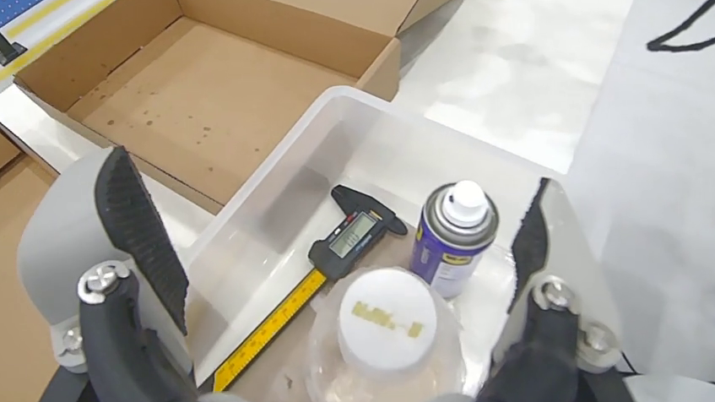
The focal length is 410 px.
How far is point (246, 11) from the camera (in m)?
0.453
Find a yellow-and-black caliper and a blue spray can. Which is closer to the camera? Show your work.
Yellow-and-black caliper: at (343, 247), depth ≈ 31.0 cm
Blue spray can: at (454, 240), depth ≈ 22.1 cm
Depths: 22.1 < 31.0
Closer to the camera: blue spray can
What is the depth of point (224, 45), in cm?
48.6
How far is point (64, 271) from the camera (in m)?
0.087
